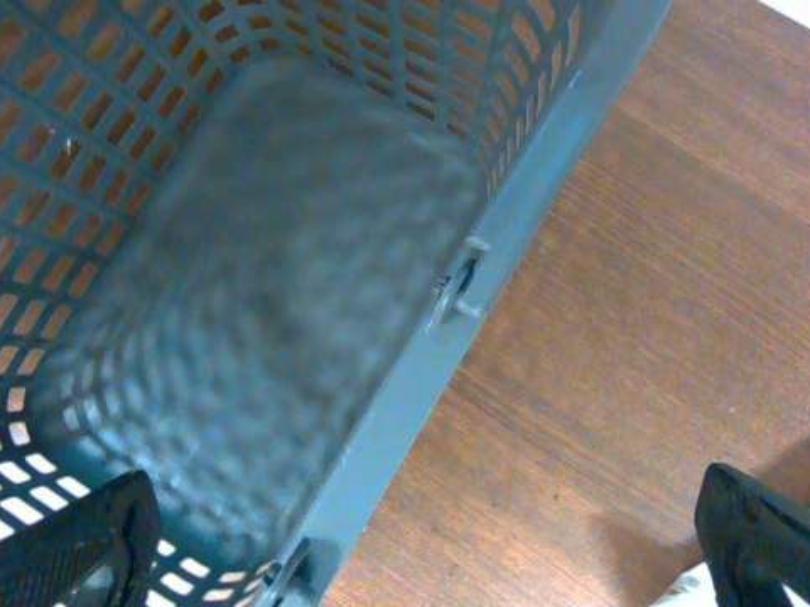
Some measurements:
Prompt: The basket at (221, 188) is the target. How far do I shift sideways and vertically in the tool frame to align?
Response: 16.5 centimeters left / 3.3 centimeters down

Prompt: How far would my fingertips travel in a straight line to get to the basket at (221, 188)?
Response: 39.0 centimeters

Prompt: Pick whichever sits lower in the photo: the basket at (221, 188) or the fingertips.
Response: the fingertips

